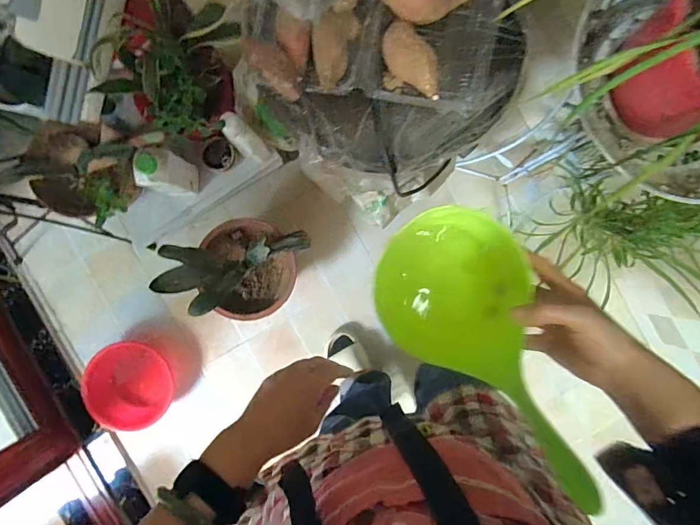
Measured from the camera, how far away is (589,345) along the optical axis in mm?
383

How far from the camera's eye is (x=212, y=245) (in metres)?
1.145

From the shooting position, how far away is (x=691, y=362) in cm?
125.0

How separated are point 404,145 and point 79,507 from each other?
4.789 ft

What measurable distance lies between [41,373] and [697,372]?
6.275 feet

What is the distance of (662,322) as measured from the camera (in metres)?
1.260

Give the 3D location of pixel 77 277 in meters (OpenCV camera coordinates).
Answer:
(-0.839, 0.045, 1.355)

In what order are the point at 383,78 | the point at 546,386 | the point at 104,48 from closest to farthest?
the point at 546,386, the point at 383,78, the point at 104,48

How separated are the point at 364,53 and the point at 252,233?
2.057 ft

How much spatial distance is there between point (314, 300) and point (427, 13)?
0.912 metres

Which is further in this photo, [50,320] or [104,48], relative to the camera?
[50,320]

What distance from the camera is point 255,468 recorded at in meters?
0.405

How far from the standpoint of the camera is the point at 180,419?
130.9 centimetres

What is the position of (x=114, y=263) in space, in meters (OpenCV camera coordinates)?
(-0.722, 0.003, 1.349)

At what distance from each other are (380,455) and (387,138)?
0.470 metres

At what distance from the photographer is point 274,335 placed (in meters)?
1.366

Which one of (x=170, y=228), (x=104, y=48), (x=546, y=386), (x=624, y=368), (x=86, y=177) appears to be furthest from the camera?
(x=170, y=228)

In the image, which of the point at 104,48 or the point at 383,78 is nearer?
the point at 383,78

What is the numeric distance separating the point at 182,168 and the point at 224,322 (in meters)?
0.501

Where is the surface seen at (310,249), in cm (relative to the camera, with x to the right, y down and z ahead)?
(-12.1, -3.9, 135.7)

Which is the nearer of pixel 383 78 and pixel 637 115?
pixel 637 115

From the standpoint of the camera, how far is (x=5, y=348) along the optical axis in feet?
4.197

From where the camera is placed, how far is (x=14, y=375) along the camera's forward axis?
1289 mm
